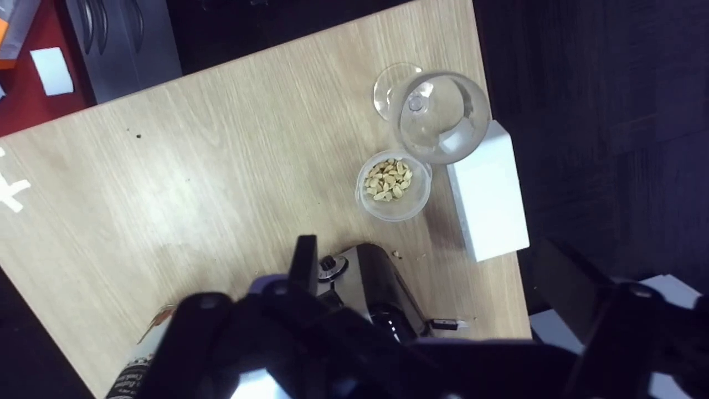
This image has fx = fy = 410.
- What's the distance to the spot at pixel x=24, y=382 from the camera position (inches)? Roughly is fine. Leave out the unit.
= 61
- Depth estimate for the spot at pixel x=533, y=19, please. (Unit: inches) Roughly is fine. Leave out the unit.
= 48
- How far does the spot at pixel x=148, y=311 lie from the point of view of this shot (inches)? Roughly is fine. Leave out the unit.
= 25
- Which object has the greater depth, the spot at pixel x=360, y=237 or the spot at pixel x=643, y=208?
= spot at pixel x=643, y=208
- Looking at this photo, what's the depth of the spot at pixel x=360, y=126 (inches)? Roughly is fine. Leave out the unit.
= 22
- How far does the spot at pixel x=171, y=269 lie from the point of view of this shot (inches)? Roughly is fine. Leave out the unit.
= 24
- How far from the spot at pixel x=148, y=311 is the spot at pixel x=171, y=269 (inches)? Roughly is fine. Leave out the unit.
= 3
